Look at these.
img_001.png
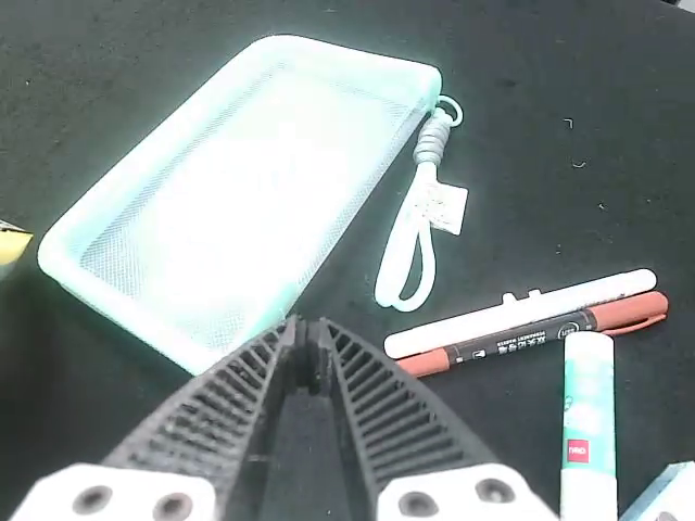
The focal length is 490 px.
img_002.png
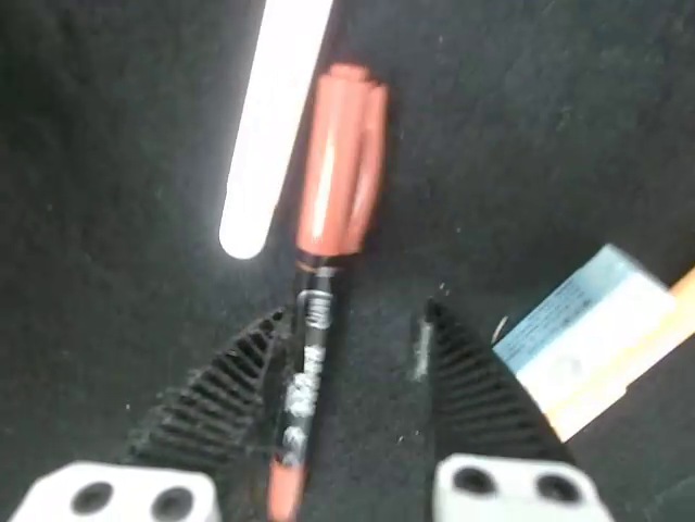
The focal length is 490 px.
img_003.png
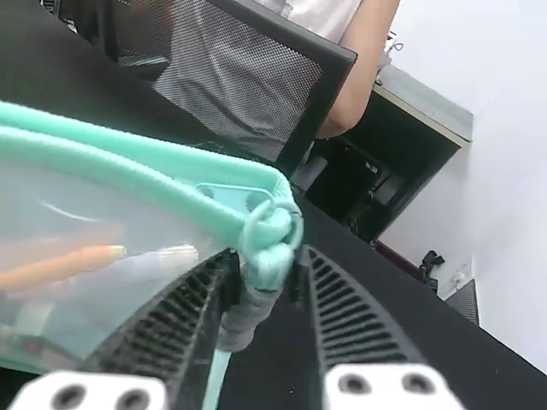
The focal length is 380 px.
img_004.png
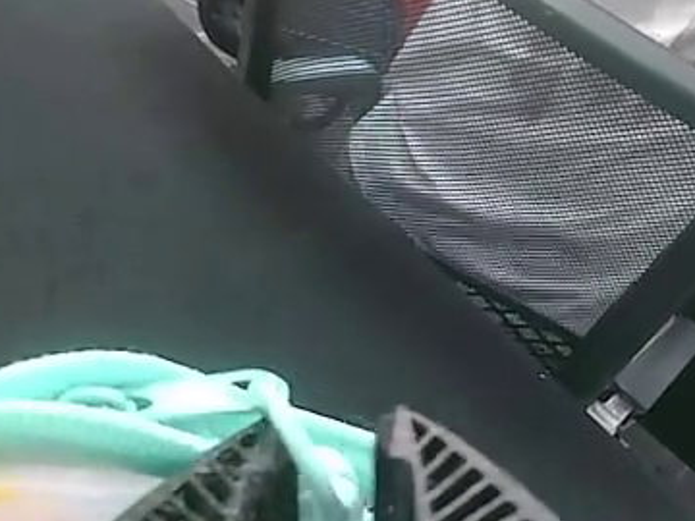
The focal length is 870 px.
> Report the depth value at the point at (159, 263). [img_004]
45.6 cm
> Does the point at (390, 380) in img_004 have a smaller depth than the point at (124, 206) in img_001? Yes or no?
No
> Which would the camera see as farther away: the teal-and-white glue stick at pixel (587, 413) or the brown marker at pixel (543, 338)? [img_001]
The brown marker
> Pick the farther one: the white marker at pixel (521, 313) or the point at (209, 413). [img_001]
The white marker at pixel (521, 313)
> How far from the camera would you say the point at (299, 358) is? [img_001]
12.4 cm
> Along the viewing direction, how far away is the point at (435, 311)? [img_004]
52.4 cm
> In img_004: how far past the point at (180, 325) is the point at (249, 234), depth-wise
7.2 cm
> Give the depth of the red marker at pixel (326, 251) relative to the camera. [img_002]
11.7 cm
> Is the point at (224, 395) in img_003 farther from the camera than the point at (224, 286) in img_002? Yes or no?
Yes
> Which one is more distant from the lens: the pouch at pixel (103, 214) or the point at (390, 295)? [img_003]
The point at (390, 295)
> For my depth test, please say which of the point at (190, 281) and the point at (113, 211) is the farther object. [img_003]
The point at (113, 211)
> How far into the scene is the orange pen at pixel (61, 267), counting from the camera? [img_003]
14.5 cm
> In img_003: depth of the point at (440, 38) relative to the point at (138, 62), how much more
83.0 cm
